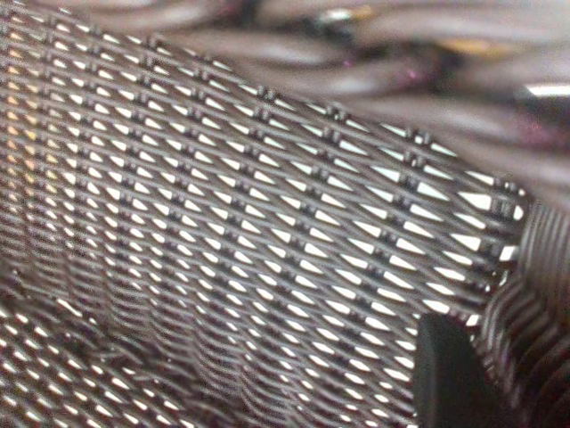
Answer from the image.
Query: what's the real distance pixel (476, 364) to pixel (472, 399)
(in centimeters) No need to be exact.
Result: The Euclidean distance from pixel (476, 364) to pixel (472, 399) measures 1 cm.
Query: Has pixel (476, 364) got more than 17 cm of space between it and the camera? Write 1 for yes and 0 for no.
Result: 0
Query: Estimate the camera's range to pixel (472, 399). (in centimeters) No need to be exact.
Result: In camera coordinates, pixel (472, 399) has a depth of 9 cm.
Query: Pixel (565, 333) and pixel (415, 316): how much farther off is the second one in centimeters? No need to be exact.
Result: The distance from the camera to pixel (415, 316) minus the distance to pixel (565, 333) comes out to 4 cm.
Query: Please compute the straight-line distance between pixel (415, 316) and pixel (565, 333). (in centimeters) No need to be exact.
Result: The actual distance between pixel (415, 316) and pixel (565, 333) is close to 4 cm.
